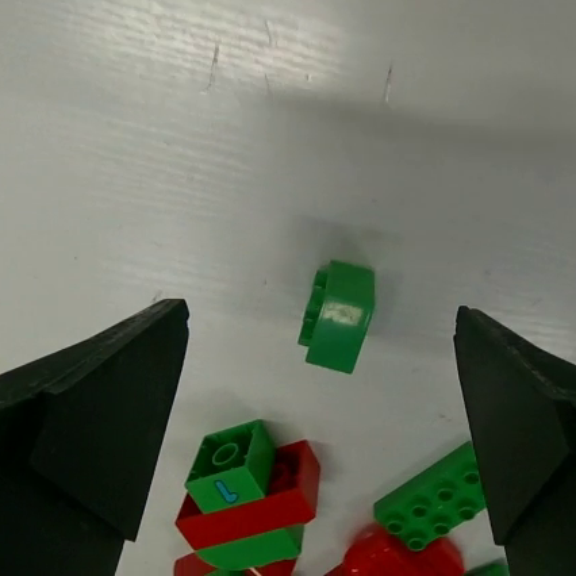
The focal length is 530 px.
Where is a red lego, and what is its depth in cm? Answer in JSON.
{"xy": [376, 555], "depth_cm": 26.3}
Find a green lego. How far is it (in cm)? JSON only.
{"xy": [437, 500], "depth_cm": 25.5}
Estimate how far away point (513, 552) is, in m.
0.097
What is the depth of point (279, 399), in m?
0.251
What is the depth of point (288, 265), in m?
0.224
